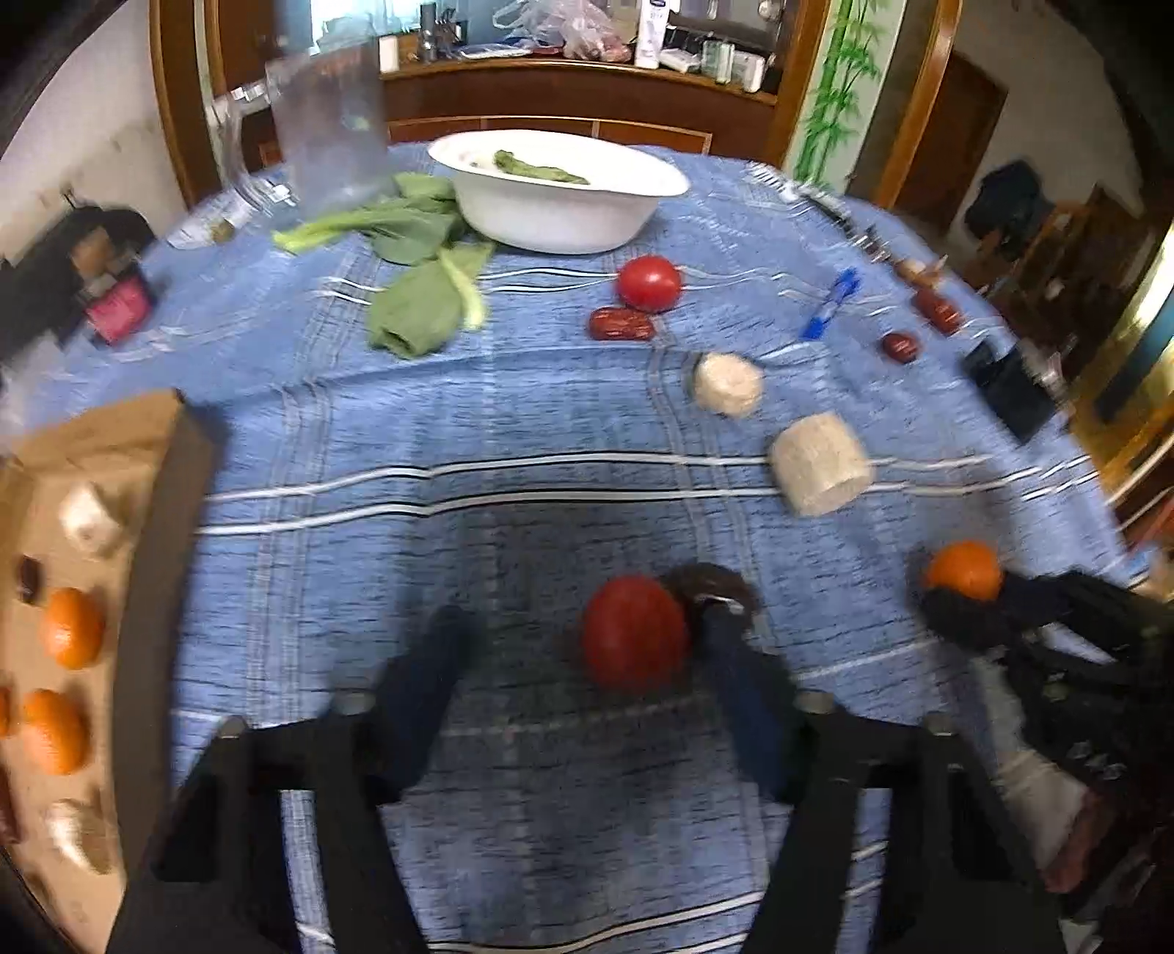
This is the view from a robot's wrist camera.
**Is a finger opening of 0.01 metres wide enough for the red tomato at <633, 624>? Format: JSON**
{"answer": false}

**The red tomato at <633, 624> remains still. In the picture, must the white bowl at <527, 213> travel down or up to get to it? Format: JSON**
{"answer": "down"}

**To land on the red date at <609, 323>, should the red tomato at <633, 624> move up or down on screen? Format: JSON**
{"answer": "up"}

